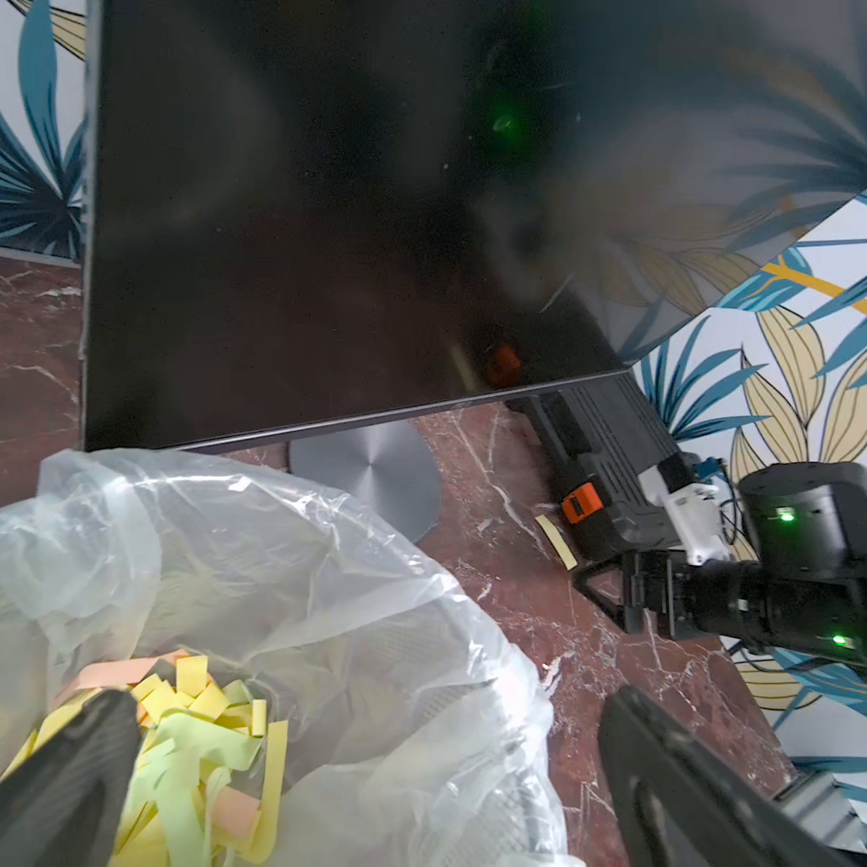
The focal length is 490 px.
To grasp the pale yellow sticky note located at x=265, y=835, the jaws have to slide left.
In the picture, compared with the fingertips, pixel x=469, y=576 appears higher.
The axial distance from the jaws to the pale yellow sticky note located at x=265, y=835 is 8.9 cm.
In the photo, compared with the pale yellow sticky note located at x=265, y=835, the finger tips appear higher.
